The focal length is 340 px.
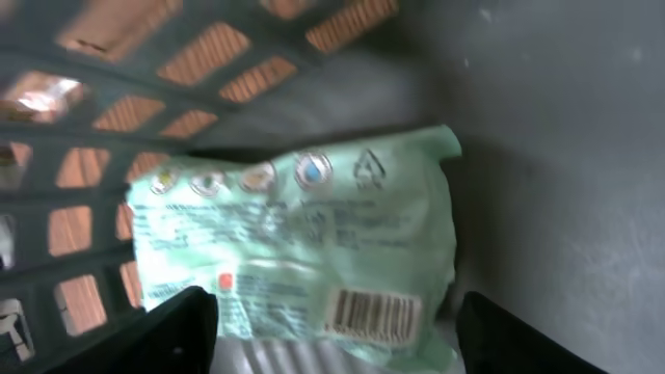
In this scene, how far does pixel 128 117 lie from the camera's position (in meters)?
0.103

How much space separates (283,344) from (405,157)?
99 mm

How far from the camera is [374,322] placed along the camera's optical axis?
102mm

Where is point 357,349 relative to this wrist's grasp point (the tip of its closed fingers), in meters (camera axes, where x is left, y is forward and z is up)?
(-0.008, 0.007, -0.015)

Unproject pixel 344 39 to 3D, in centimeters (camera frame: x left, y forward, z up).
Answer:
(-0.3, 10.6, 4.7)

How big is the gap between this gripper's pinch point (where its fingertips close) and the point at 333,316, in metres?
0.012

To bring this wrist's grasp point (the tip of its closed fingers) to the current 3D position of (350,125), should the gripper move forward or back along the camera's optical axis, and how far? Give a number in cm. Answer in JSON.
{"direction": "forward", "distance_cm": 2.6}

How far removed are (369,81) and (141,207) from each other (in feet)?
0.295

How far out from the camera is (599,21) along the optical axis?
0.091 m

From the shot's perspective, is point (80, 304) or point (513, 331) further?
point (80, 304)

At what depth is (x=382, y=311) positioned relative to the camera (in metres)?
0.102

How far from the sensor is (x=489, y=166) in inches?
4.16

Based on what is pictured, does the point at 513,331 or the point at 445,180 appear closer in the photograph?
the point at 513,331

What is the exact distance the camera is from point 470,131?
0.107m

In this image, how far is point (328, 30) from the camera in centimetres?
9.9

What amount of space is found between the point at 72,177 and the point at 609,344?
0.175 meters

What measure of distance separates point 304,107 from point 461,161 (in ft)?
0.192

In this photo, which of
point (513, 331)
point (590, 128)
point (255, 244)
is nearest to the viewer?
point (513, 331)

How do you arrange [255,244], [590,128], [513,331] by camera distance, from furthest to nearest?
[255,244]
[590,128]
[513,331]

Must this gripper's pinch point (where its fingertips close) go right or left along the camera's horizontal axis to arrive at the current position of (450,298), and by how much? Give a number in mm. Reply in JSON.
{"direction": "right", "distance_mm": 40}

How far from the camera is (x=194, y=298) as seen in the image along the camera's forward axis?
8.7 centimetres

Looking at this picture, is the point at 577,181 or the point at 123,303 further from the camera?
the point at 123,303

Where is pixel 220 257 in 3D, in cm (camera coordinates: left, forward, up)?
(4.1, 12.1, -2.5)

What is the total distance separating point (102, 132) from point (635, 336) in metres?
0.170

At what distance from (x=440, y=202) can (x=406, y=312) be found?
0.113ft

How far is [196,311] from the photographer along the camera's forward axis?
88mm

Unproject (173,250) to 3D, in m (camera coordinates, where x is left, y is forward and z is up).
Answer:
(0.057, 0.120, -0.022)
